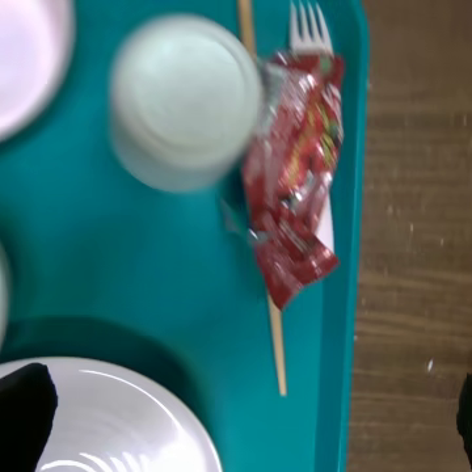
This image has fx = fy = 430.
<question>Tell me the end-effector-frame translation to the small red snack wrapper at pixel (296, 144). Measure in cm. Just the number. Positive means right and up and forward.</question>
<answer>+2.0, +1.7, +15.4</answer>
